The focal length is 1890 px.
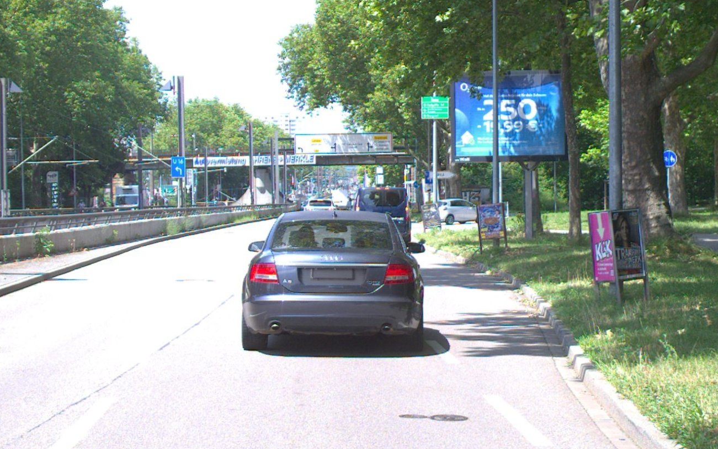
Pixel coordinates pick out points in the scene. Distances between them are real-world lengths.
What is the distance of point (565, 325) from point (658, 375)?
949 cm

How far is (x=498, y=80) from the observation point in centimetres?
5472

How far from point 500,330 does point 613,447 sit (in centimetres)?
1139

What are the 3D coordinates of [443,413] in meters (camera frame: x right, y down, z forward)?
(0.63, 1.39, 14.04)

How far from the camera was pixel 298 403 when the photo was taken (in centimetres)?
1472

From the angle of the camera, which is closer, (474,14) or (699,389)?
(699,389)

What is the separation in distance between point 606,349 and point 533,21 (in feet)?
127

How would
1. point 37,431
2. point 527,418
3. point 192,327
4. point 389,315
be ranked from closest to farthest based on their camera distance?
point 37,431
point 527,418
point 389,315
point 192,327

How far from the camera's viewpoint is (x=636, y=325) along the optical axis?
20.7m

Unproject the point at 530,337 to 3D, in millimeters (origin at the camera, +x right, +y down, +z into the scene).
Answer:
(1990, 1311, 21996)

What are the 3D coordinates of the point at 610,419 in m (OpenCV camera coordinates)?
(1.84, 1.42, 13.80)

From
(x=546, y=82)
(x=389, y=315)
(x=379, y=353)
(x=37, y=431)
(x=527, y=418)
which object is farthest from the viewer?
(x=546, y=82)

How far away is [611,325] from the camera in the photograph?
21.1 m

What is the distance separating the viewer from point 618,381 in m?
15.5

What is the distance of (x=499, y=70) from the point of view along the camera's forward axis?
5464cm

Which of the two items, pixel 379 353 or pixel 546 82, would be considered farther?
pixel 546 82

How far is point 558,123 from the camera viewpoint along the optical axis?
5876 centimetres

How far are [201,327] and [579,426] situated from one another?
1060 cm

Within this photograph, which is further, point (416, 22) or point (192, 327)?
point (416, 22)

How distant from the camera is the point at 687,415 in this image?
11689 millimetres

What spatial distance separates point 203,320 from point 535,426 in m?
11.6

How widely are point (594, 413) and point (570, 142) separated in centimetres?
4486

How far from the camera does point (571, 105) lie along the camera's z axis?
192ft
